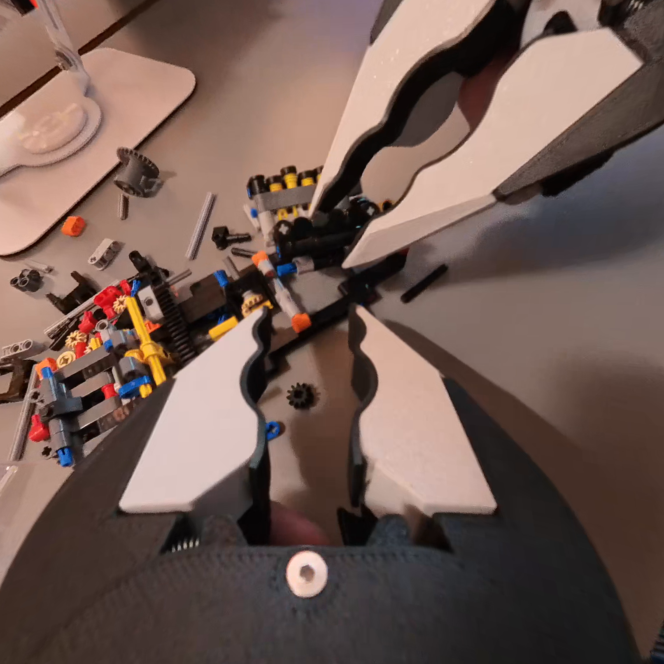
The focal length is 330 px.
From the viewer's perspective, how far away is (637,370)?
159 mm

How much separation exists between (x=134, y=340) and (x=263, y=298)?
0.225ft

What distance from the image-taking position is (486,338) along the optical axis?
0.172m

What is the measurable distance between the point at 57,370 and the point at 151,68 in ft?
0.996

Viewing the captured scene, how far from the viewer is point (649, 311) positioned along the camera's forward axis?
17.0cm

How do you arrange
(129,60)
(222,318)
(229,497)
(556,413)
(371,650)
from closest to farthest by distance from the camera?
(371,650) < (229,497) < (556,413) < (222,318) < (129,60)

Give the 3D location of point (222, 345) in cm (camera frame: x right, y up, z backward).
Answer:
(-3.6, -0.5, -10.4)

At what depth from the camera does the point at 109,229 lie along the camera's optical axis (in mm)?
233

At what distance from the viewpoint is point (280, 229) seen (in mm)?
138

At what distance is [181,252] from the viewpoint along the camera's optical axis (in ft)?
0.713

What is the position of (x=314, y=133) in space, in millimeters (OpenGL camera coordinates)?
(-14, 147, -251)

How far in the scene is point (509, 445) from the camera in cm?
7.6

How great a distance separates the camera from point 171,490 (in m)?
0.061

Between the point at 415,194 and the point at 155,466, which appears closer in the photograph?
the point at 155,466

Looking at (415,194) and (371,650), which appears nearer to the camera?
(371,650)

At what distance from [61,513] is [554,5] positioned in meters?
0.184

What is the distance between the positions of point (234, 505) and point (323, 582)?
2.8 cm

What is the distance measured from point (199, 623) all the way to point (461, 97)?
19.3cm

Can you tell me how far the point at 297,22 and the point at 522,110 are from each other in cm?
31.7

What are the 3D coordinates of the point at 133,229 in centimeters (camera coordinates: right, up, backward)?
(-14.3, 7.3, -23.1)

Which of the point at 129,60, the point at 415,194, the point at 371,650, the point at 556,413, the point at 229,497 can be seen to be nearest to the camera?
the point at 371,650

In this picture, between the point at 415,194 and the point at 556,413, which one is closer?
the point at 415,194

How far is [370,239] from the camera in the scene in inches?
5.42
